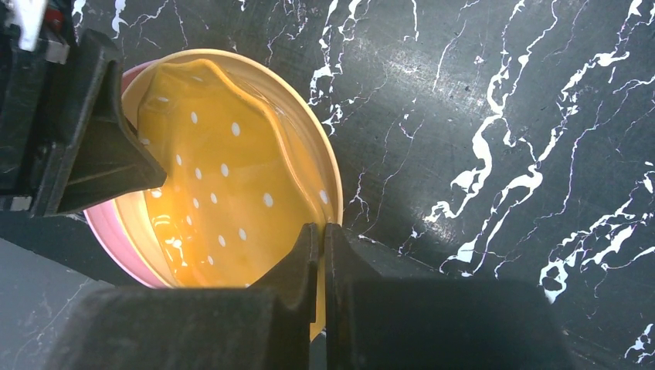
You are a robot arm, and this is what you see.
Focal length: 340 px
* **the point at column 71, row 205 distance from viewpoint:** 18.9 centimetres
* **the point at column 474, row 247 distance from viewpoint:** 27.8 centimetres
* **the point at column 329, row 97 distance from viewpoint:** 26.4 centimetres
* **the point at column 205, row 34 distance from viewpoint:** 26.3 centimetres
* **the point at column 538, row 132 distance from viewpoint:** 25.4 centimetres
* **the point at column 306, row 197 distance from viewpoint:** 15.6 centimetres
